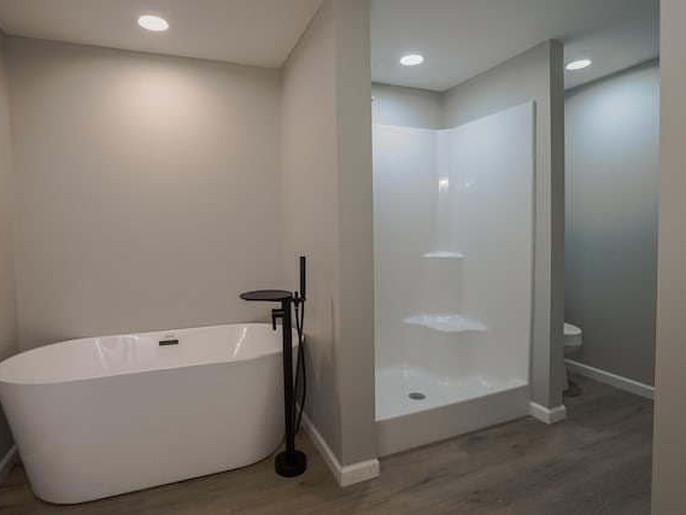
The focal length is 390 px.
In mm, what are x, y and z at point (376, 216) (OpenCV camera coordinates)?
(280, -343, 3231)

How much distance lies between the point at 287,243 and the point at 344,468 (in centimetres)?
159

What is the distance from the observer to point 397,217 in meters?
3.31

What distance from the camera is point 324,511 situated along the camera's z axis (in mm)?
1847

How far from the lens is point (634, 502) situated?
1916mm

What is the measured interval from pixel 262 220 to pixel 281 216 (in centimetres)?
16

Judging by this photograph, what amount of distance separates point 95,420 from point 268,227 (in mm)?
1681

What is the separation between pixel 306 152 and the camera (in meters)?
2.44

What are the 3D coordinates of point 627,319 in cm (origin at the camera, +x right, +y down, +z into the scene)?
(236, 51, 327)

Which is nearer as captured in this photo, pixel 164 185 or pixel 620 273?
pixel 164 185

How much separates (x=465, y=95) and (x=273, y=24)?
1803 millimetres

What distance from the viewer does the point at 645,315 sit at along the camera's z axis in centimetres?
315

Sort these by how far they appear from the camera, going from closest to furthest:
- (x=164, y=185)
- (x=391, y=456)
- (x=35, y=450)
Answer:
(x=35, y=450) < (x=391, y=456) < (x=164, y=185)

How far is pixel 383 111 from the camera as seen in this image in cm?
334

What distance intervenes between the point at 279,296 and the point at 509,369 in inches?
73.9

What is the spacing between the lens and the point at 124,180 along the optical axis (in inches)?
104

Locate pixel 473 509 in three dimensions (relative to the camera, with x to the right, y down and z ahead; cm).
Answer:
(62, 121, 186)

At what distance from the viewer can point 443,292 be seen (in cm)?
340

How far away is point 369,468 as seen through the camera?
2087 mm

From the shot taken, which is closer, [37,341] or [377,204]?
[37,341]

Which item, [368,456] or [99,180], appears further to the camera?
[99,180]

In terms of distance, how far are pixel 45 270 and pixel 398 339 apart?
264cm

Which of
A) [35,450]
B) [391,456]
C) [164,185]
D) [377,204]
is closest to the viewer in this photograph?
[35,450]
